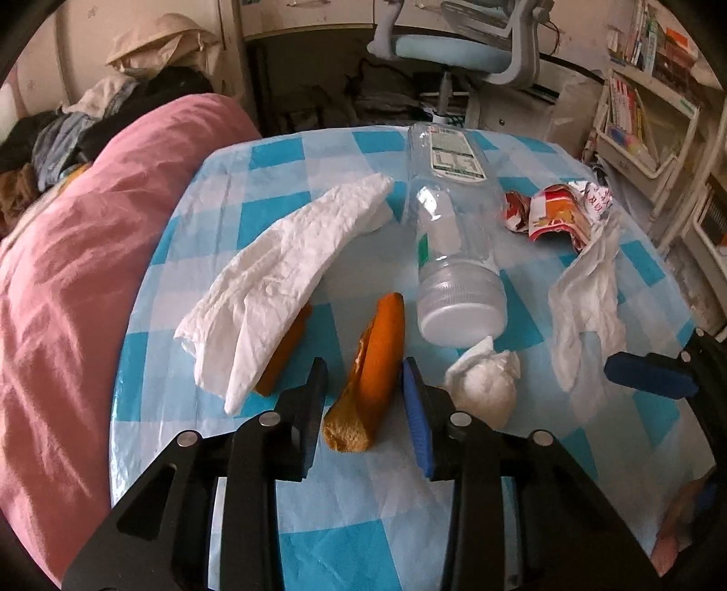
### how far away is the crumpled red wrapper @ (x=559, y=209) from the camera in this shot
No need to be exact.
17 cm

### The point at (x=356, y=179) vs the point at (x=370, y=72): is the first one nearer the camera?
yes

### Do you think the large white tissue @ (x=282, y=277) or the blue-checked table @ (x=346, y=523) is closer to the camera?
the blue-checked table

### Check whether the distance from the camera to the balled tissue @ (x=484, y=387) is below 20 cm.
yes

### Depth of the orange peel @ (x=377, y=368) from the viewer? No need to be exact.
11 cm

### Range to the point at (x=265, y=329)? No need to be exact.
11 cm

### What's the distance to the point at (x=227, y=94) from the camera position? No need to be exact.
59 cm

